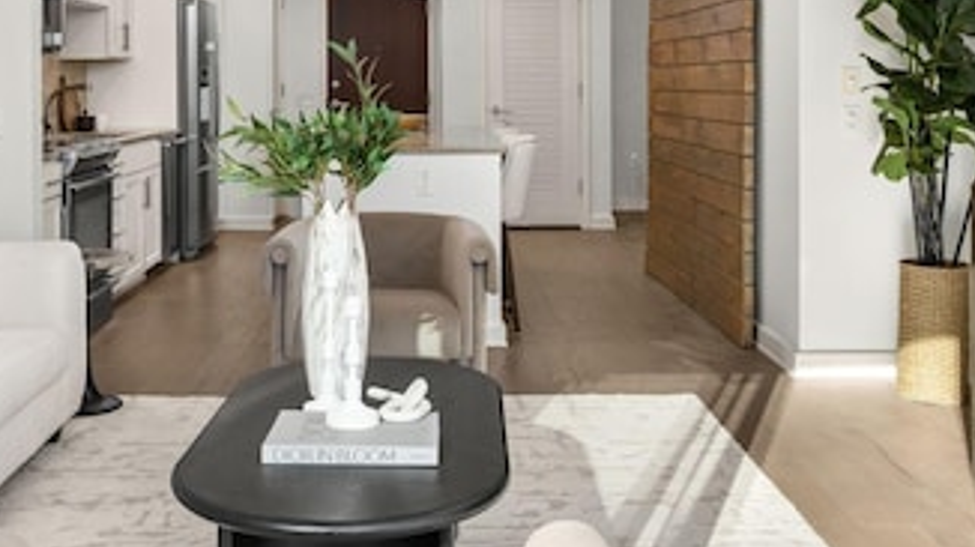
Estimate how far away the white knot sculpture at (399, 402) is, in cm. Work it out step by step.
Edges: (368, 399), (428, 387)
Real size ≈ 13.2 cm
Size in pixels = √((428 − 368)² + (399 − 387)²) = 61 px
Focal length ≈ 1110 px
Distance from the camera = focal length × real size / size in pixels = 1110 × 13.2 / 61 = 240.2 cm
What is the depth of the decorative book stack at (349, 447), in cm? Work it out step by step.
Edges: (263, 438), (439, 441)
Real size ≈ 34.1 cm
Size in pixels = √((439 − 263)² + (441 − 438)²) = 176 px
Distance from the camera = focal length × real size / size in pixels = 1110 × 34.1 / 176 = 215.1 cm
